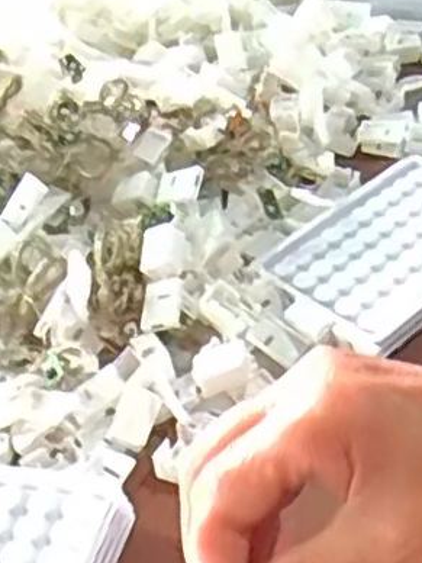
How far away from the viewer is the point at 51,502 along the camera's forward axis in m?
0.37

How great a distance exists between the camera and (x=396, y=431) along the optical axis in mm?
235

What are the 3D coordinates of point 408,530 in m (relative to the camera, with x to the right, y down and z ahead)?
(0.052, 0.065, 0.233)

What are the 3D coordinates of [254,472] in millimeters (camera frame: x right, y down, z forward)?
(12, 50, 237)

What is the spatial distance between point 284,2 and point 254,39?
2.57 inches

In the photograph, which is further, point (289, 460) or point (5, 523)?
point (5, 523)

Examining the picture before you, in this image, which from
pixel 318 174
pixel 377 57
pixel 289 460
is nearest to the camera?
pixel 289 460

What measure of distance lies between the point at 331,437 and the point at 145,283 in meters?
0.23

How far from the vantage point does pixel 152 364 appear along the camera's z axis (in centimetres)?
41.6

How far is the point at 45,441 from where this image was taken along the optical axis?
410 millimetres

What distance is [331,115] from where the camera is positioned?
1.825ft

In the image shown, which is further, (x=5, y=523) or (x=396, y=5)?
(x=396, y=5)

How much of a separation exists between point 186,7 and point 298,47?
0.13 metres

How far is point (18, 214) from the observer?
471mm

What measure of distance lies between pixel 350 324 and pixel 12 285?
0.575 feet

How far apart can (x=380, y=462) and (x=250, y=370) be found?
17.1 centimetres

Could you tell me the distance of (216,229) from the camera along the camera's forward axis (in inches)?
18.61

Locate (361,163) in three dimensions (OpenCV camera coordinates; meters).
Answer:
(0.093, -0.073, 0.540)

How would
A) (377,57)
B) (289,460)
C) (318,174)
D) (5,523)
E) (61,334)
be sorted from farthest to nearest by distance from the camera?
(377,57) > (318,174) > (61,334) > (5,523) > (289,460)

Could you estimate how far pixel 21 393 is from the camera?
0.42 m

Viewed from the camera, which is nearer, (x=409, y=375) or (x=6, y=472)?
(x=409, y=375)

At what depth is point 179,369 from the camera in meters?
0.44

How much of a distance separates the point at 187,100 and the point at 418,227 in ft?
0.60
